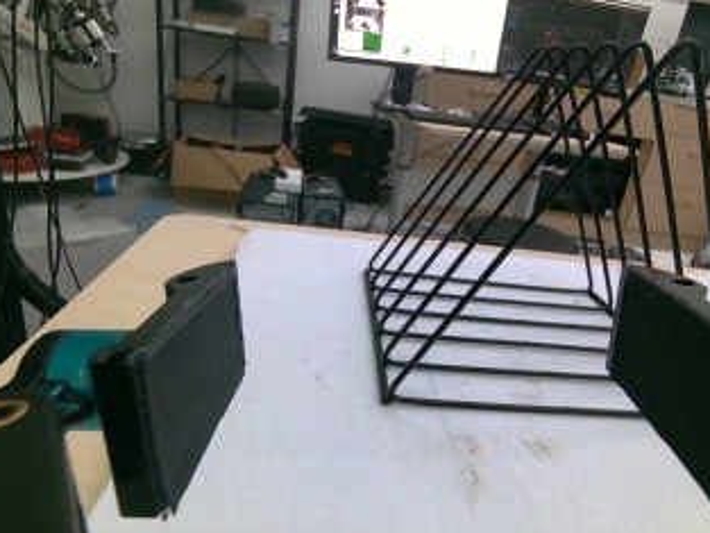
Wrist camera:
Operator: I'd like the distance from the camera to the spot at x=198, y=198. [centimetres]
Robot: Around 260.3 cm
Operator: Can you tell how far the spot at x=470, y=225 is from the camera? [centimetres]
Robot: Around 133.1 cm
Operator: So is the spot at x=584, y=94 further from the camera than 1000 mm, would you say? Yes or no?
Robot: Yes
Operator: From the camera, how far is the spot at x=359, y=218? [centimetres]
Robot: Around 268.5 cm
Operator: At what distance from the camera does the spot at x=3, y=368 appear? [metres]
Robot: Around 0.265 m
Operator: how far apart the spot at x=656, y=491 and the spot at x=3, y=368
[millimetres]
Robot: Around 323 mm
